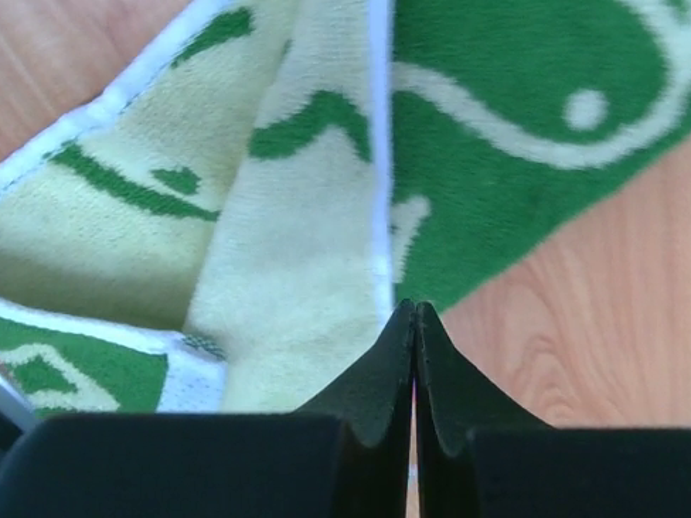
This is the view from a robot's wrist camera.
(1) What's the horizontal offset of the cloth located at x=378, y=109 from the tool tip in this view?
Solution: Roughly 0.009m left.
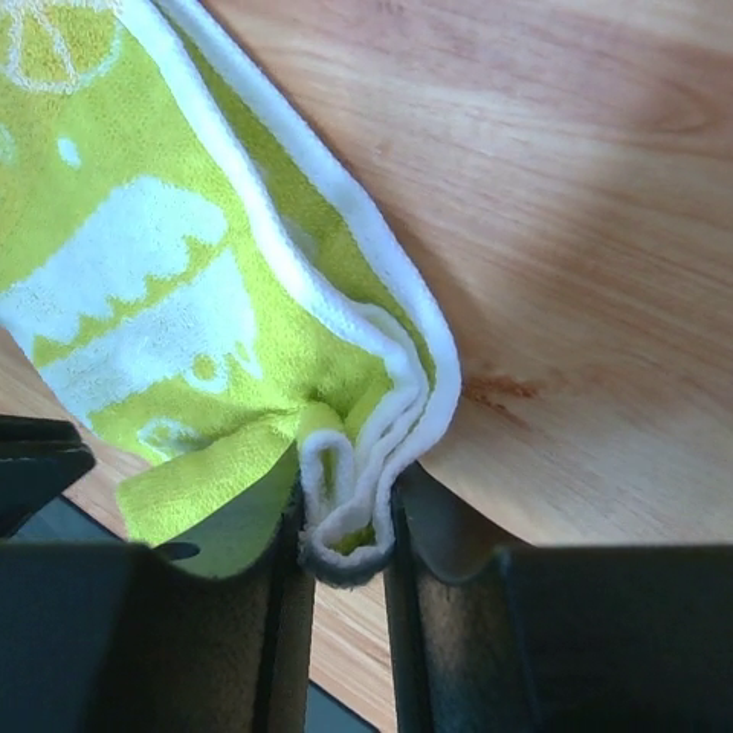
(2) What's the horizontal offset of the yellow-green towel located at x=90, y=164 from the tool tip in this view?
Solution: Roughly 0.063m left.
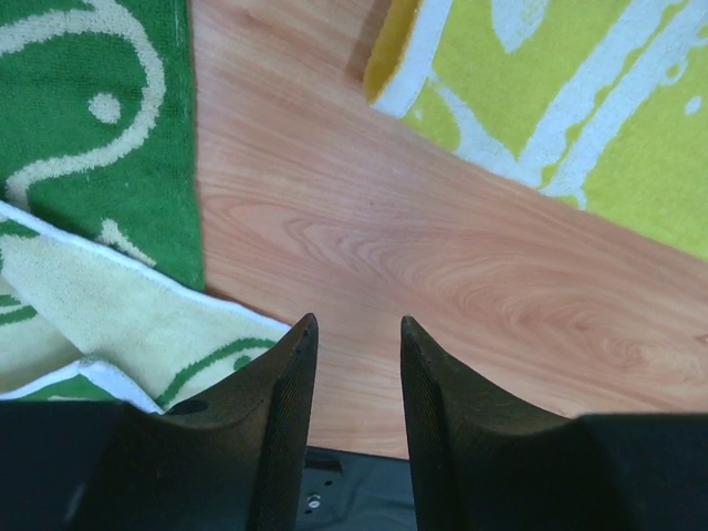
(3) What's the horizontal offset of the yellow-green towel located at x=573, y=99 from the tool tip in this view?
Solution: Roughly 0.109m right.
